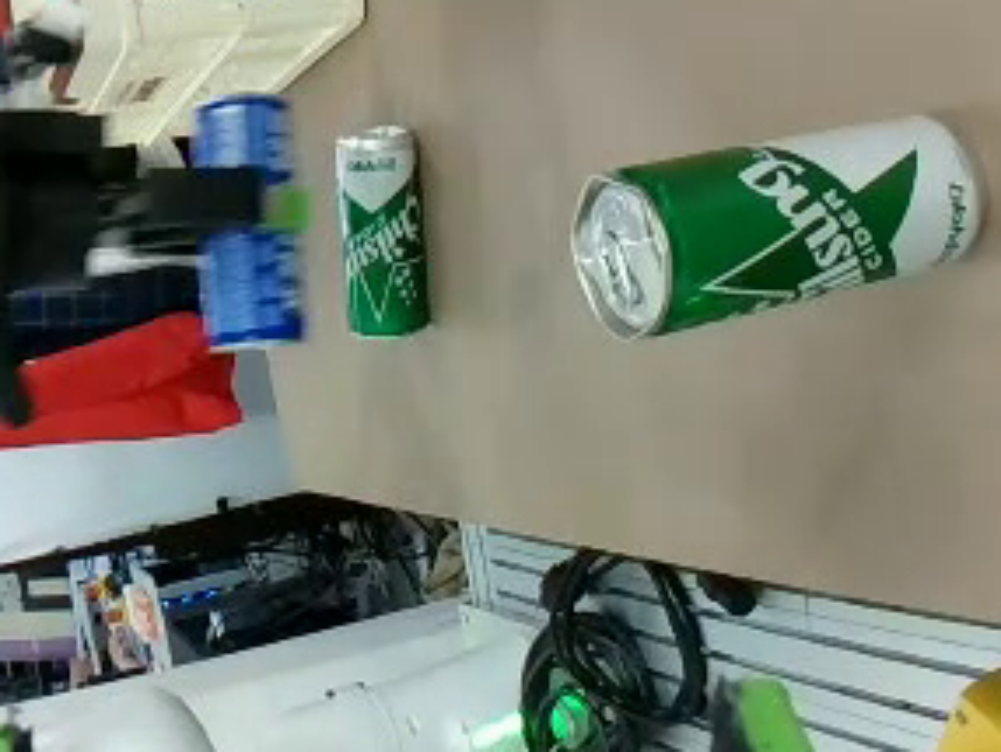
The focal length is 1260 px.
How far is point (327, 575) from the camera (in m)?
3.748
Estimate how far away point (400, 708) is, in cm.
105.0
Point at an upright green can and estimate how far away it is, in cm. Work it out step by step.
Pixel: (775, 229)
Edge pixels: (763, 145), (792, 303)
Apparent size = sqrt((792 - 763)^2 + (303 - 145)^2) = 161 px
Real size ≈ 4.8 cm
Distance = focal length * real size / apparent size = 1260 * 4.8 / 161 = 37.6 cm
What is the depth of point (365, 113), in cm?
88.2
